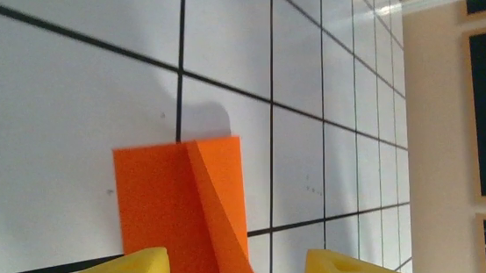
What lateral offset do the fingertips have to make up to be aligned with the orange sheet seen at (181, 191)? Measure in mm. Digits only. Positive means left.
30
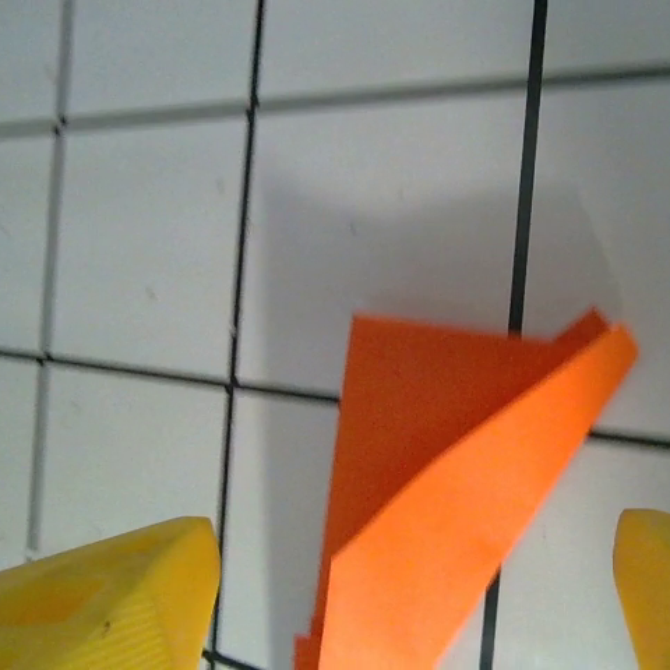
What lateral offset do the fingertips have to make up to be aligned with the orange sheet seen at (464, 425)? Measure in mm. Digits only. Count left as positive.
-16
